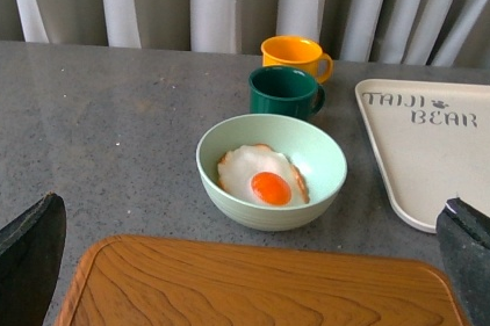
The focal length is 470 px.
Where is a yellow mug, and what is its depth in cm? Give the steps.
Location: (295, 51)
Endpoints: (261, 44), (332, 66)
Span in pixels = sqrt((332 - 261)^2 + (66 - 44)^2) = 74 px
Actual span ≈ 9.8 cm
Depth = focal length * actual span / span in pixels = 470 * 9.8 / 74 = 62.2 cm
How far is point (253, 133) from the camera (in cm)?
46.8
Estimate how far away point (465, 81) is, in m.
0.65
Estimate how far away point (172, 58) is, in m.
0.70
